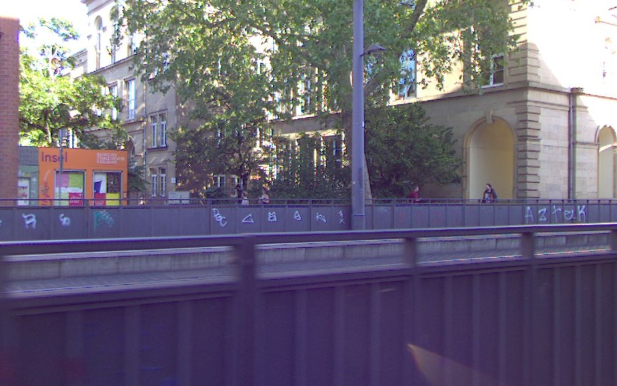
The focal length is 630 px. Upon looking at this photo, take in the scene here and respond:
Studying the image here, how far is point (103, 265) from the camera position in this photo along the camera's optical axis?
1024 cm

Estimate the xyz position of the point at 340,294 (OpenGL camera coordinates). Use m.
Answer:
(0.42, -1.34, -8.77)

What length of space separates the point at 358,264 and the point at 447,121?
23.4 m

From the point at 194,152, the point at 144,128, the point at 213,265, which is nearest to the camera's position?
the point at 213,265

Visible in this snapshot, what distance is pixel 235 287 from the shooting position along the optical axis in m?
9.12

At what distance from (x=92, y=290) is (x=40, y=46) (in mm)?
24962

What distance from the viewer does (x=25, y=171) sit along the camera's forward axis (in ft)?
75.5

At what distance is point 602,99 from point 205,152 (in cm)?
2109

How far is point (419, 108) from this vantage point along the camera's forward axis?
33.3 m

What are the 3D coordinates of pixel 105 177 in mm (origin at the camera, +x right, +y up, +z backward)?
(-8466, 620, -25257)

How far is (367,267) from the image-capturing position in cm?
1177

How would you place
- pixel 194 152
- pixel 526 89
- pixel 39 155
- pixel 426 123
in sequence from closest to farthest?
pixel 39 155 < pixel 526 89 < pixel 426 123 < pixel 194 152

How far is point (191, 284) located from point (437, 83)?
90.7 ft

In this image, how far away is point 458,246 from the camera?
15877mm

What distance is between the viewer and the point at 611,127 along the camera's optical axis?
35081 millimetres

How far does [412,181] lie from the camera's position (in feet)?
117

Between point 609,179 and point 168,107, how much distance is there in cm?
2600

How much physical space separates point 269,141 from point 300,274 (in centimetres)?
2917

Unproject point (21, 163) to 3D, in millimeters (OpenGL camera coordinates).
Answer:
(-11026, 1090, -22916)

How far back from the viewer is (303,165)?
29.2 meters

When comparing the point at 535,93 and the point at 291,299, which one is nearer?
the point at 291,299

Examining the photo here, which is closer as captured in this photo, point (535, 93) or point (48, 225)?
point (48, 225)

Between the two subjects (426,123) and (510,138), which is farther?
(426,123)
